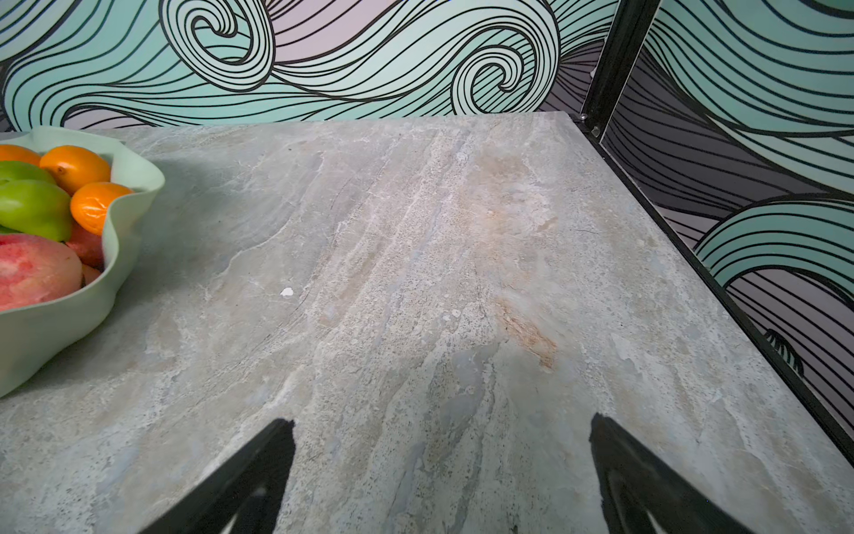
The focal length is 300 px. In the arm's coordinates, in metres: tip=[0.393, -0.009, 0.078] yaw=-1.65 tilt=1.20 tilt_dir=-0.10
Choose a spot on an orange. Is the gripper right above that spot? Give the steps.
Orange: at (93, 199)
Going straight down, the gripper lands at: (430, 478)
Error right in the picture ≈ -0.203 m
Error up in the picture ≈ 0.123 m
Picture right, in the arm's axes = (cos(yaw), sin(yaw)) = (cos(-1.65), sin(-1.65)) = (-0.079, -0.997)
Picture up, in the arm's axes = (-sin(yaw), cos(yaw)) = (0.997, -0.079)
Move = error right * picture right + error up * picture up = -0.203 * (-0.079, -0.997) + 0.123 * (0.997, -0.079) = (0.139, 0.193) m
Goal = tip + move = (0.393, -0.009) + (0.139, 0.193) = (0.532, 0.184) m
Length of the move = sqrt(0.139^2 + 0.193^2) = 0.238 m
Lined up (within 0.02 m)? 0.238 >= 0.02, so no
